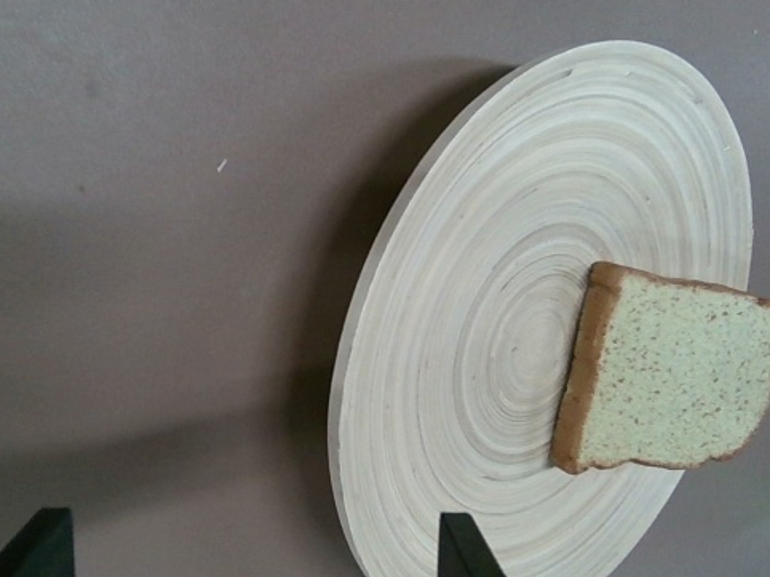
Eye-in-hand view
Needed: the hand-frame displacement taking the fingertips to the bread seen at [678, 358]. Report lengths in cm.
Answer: It needs 22.2 cm right, 0.8 cm up and 17.9 cm forward.
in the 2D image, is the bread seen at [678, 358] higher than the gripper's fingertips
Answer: Yes.
